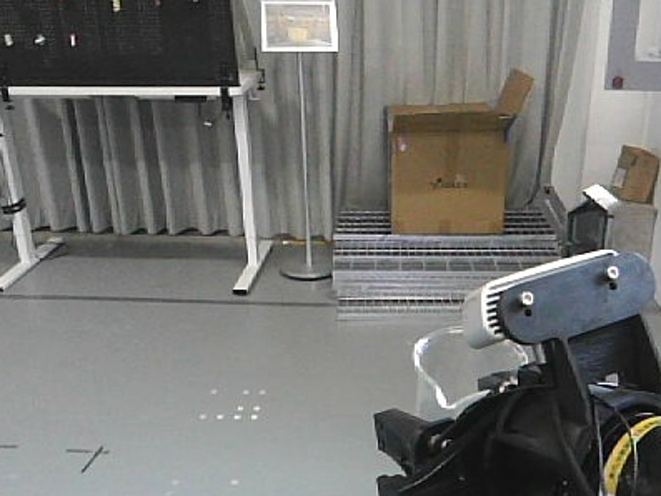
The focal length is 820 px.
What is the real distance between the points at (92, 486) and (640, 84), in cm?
212.0
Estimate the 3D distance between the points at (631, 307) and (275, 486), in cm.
198.4
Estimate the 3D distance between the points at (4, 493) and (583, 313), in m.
2.29
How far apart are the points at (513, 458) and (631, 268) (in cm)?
9.4
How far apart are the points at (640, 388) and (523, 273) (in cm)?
7.1
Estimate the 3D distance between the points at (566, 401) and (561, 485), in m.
0.04
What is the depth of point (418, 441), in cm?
36.3
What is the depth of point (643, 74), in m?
2.72
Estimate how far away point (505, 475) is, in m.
0.36
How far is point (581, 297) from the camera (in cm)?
32.2
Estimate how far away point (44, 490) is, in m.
2.29
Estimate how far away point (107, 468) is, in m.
2.33
